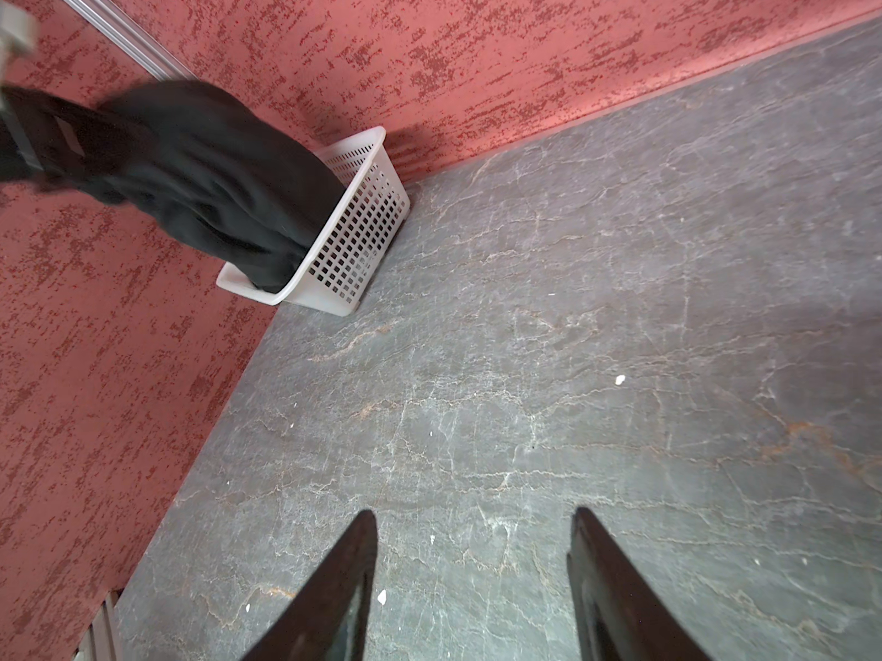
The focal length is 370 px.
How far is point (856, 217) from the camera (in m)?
0.220
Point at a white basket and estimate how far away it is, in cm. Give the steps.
Pixel: (328, 283)
Edge pixels: (274, 305), (391, 163)
Apparent size = sqrt((391 - 274)^2 + (305 - 163)^2) = 184 px
Real size: about 23.3 cm
Distance from the camera = focal length * real size / apparent size = 370 * 23.3 / 184 = 46.9 cm
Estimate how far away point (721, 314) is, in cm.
24.0
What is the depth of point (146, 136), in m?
0.387
